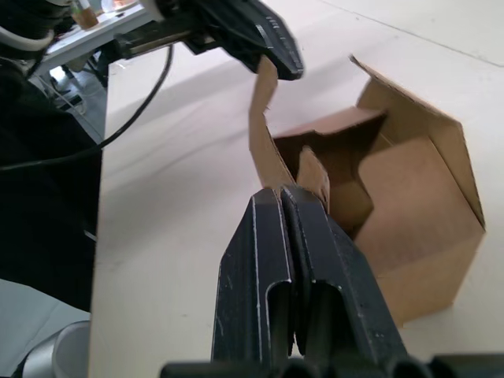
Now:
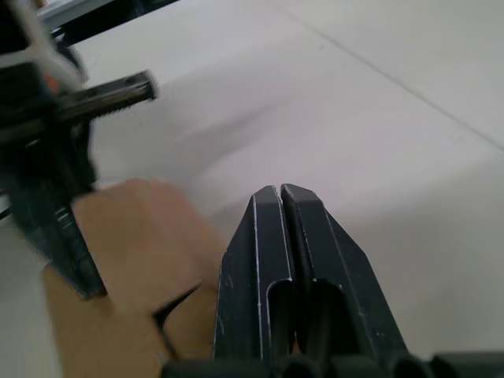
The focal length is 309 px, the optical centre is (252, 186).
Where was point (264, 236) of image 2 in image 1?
on the gripper
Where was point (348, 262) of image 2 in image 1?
on the gripper
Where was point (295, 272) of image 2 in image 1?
on the gripper
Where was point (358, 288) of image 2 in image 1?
on the gripper
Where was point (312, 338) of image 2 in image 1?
on the gripper
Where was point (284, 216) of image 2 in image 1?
on the gripper
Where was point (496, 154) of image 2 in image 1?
out of view
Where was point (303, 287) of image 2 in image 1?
on the gripper
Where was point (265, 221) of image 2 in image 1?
on the gripper
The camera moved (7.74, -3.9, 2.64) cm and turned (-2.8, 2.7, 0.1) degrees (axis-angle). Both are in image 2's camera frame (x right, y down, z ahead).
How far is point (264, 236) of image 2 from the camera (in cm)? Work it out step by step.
Match in image 1: it moves with the camera, so can't triangulate
Estimated depth ≈ 6.8 cm
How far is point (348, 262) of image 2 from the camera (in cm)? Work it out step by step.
Match in image 1: it moves with the camera, so can't triangulate
Estimated depth ≈ 6.4 cm
